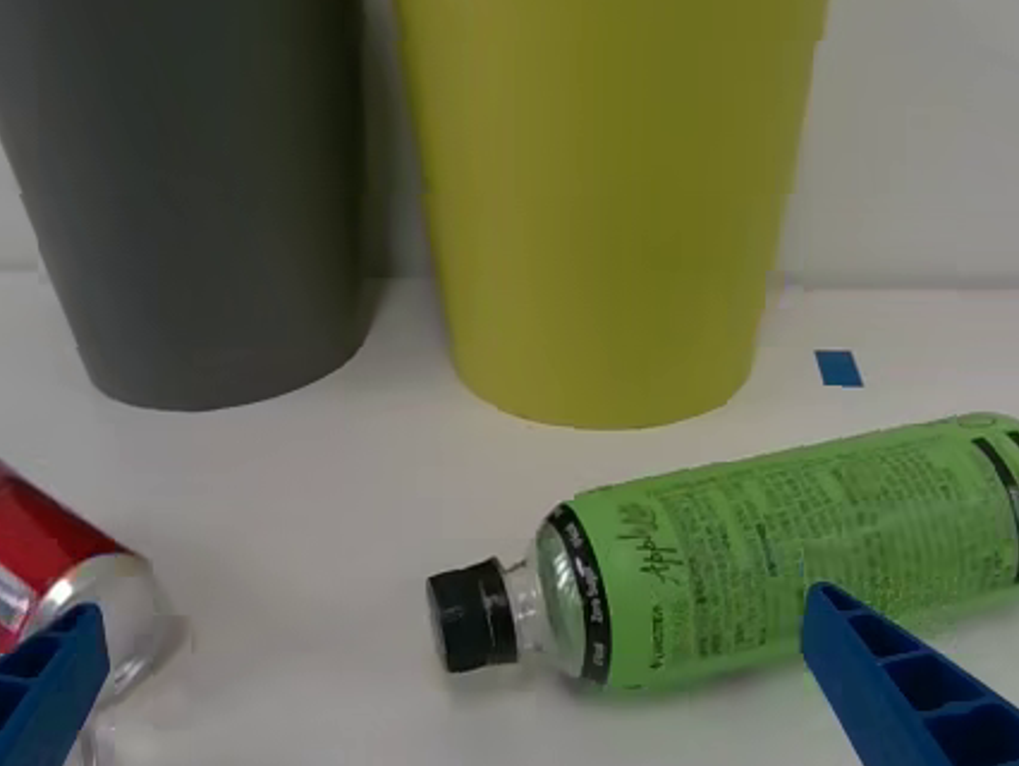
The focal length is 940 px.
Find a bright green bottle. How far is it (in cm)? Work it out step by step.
Pixel: (783, 546)
Edges: (718, 462), (761, 668)
Span in pixels = sqrt((761 - 718)^2 + (668 - 462)^2) = 210 px
Actual span: about 6.4 cm
Depth = focal length * actual span / span in pixels = 940 * 6.4 / 210 = 28.6 cm
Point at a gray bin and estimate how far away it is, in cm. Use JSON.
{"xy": [185, 144], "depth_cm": 40.7}
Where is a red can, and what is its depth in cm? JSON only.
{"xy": [1, 544], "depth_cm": 30.4}
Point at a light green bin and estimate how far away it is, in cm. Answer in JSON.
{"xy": [606, 144], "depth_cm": 36.4}
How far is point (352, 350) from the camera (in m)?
0.52
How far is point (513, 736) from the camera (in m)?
0.29
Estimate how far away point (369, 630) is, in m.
0.33
